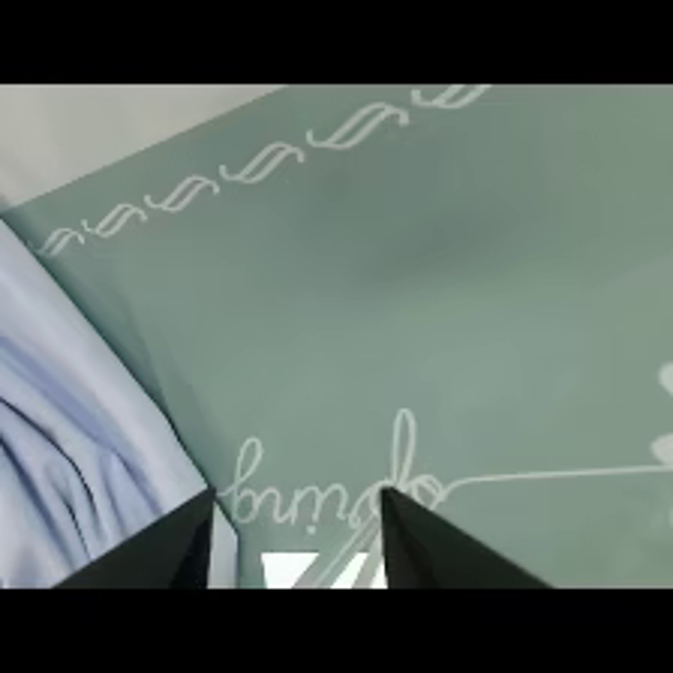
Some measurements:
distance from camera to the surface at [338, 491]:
272 millimetres
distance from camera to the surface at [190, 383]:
294 millimetres
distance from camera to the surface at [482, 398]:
230 millimetres
